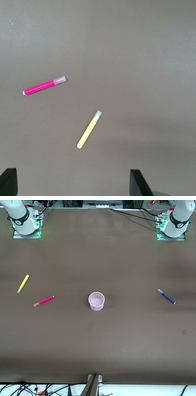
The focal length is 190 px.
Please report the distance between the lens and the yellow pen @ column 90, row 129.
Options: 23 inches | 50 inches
23 inches

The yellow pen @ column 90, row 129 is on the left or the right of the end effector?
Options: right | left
right

